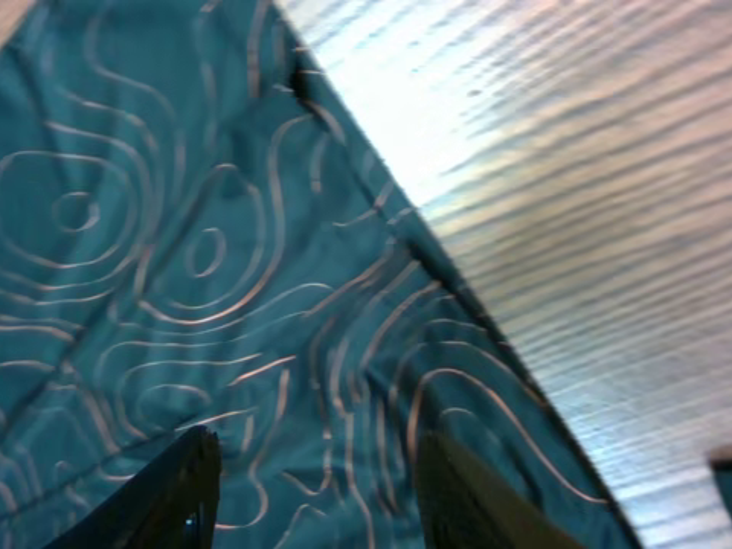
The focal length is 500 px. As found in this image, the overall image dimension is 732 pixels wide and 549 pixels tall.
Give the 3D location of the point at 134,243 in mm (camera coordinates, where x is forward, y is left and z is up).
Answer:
(237, 116, 16)

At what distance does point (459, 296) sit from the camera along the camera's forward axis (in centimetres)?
21.7

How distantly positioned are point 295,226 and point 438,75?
0.09m

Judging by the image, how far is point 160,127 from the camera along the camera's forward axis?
0.22m

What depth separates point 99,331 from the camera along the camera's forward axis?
0.825ft

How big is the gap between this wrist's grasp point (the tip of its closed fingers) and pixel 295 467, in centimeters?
16.9

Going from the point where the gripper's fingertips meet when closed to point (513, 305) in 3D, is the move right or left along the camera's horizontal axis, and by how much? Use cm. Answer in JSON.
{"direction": "right", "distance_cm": 7.1}

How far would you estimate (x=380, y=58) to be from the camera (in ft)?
0.66

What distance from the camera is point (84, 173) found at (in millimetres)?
234

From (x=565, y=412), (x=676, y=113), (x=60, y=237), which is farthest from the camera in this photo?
(x=60, y=237)

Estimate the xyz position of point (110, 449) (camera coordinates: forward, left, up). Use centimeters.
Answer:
(26.7, 14.5, -9.9)

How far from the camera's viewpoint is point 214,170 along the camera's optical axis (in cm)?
22.3

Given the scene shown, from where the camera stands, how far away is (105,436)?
0.27 metres

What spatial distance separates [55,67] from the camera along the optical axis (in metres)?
0.23

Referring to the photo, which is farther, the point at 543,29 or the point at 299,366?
the point at 299,366

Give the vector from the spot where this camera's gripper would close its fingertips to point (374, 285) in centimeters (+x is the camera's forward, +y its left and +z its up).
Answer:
(12.8, -1.3, 2.9)

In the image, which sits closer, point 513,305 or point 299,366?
point 513,305

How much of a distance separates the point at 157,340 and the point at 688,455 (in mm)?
245

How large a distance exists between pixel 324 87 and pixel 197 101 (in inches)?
2.34

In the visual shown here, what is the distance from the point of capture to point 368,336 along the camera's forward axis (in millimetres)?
228

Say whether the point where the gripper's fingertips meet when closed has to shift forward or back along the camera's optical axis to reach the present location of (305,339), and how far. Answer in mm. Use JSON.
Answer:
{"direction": "forward", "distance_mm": 139}

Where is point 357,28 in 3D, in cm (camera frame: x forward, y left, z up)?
(20.1, 0.4, 10.0)

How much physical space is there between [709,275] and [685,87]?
7.0cm

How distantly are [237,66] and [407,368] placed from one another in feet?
0.51

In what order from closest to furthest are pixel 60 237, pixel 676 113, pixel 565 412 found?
pixel 676 113 < pixel 565 412 < pixel 60 237

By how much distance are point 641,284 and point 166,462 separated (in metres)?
0.19

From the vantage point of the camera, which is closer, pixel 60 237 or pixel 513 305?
pixel 513 305
